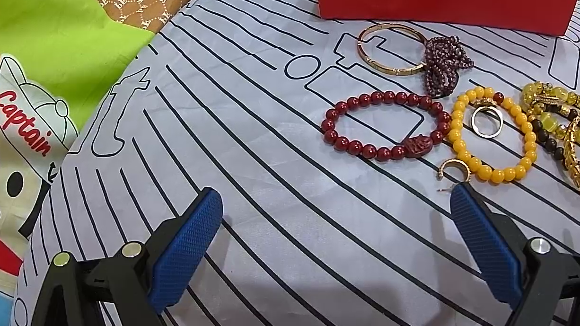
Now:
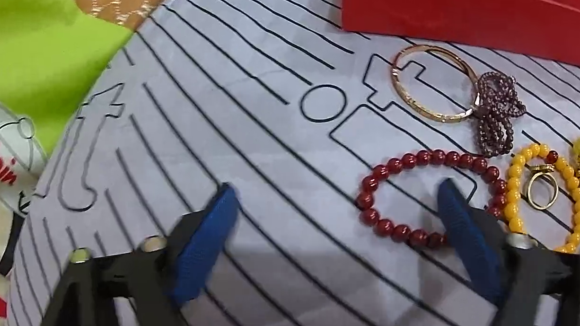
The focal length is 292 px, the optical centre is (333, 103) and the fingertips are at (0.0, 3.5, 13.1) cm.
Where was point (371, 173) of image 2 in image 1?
[333, 107]
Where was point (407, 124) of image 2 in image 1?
[367, 77]
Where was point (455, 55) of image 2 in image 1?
[412, 29]
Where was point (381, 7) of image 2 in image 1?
out of view
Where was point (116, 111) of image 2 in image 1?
[144, 85]
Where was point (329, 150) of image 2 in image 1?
[304, 96]
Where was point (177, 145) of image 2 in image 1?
[191, 101]
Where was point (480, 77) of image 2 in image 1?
[429, 41]
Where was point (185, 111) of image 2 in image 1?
[198, 79]
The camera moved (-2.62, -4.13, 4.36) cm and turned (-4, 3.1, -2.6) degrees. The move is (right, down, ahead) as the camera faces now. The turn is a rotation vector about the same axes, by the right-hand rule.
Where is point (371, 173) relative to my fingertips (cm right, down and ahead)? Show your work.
In image 1: (333, 107)
Lens distortion: small
Corrected for the turn = (333, 107) rotated by (4, -3.1, 2.6) degrees = (317, 86)
Disparity in y = 86 − 173 = -87 px
Pixels from centre = 86 − 103 = -17 px
Depth = (focal length × move down − pixels from centre × move ahead) / disparity = (292 × (-4.13) − (-17) × 4.36) / (-87) = (-1205.96 − (-74.12)) / (-87) = -1131.84 / (-87) = 13.0 cm
Right of the camera = (x − centre x) × depth / focal length = (371 − 333) × 13.0 / 292 = 1.7 cm
Down from the camera = (y − centre y) × depth / focal length = (173 − 103) × 13.0 / 292 = 3.1 cm
From the fingertips = (right, down, depth) − fingertips = (1.7, 3.1, 13.0) − (0.0, 3.5, 13.1) = (1.7, -0.4, -0.1) cm
Between the fingers? yes
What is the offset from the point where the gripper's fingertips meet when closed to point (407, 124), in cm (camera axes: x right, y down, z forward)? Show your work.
In image 1: (367, 77)
Lens distortion: small
Corrected for the turn = (367, 77) rotated by (4, -3.1, 2.6) degrees = (353, 58)
Disparity in y = 58 − 124 = -66 px
Pixels from centre = 58 − 103 = -45 px
Depth = (focal length × move down − pixels from centre × move ahead) / disparity = (292 × (-4.13) − (-45) × 4.36) / (-66) = (-1205.96 − (-196.2)) / (-66) = -1009.76 / (-66) = 15.3 cm
Right of the camera = (x − centre x) × depth / focal length = (407 − 333) × 15.3 / 292 = 3.9 cm
Down from the camera = (y − centre y) × depth / focal length = (124 − 103) × 15.3 / 292 = 1.1 cm
From the fingertips = (right, down, depth) − fingertips = (3.9, 1.1, 15.3) − (0.0, 3.5, 13.1) = (3.9, -2.4, 2.2) cm
Between the fingers? no
